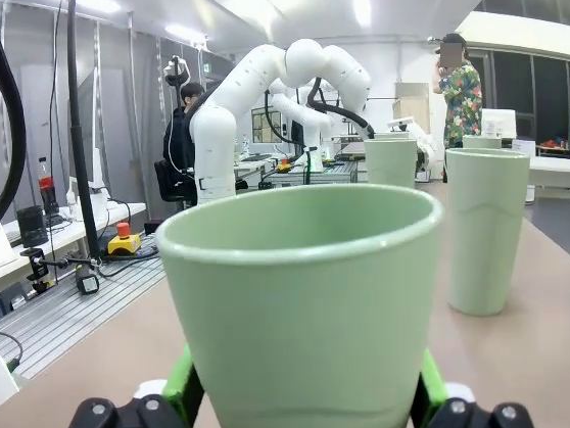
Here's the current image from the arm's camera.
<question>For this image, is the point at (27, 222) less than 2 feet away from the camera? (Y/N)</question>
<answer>N</answer>
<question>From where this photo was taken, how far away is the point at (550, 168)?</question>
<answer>approx. 5.1 feet</answer>
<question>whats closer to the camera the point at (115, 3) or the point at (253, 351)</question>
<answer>the point at (253, 351)</answer>
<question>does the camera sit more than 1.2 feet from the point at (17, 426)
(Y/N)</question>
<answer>N</answer>
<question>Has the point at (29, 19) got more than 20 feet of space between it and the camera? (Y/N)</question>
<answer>N</answer>
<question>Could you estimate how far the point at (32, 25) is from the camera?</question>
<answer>approx. 8.8 feet</answer>
